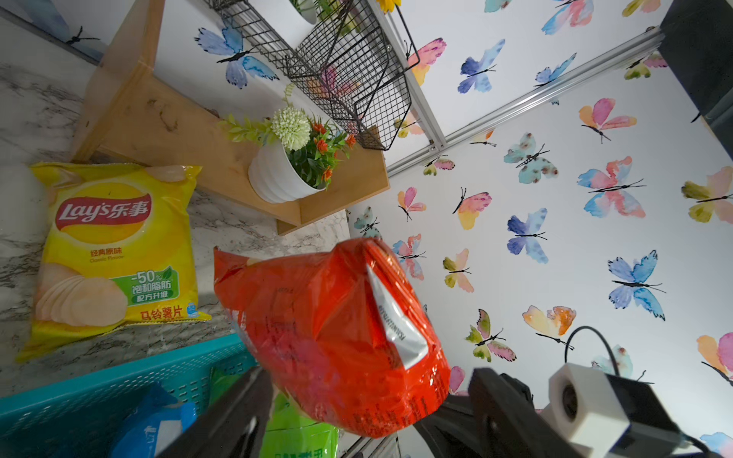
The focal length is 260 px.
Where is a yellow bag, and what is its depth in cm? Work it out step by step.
Pixel: (118, 271)
Edge pixels: (113, 330), (115, 164)
Size in the image = sqrt((115 - 113)**2 + (330 - 164)**2) = 166 px
Actual size ~ 18.5 cm
Distance from the camera = focal length * actual size / size in the image = 260 * 18.5 / 166 = 29.0 cm
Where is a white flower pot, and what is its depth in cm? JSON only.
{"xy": [278, 185], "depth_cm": 46.4}
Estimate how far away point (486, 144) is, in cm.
82.6
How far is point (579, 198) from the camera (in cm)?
69.3
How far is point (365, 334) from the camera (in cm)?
13.1
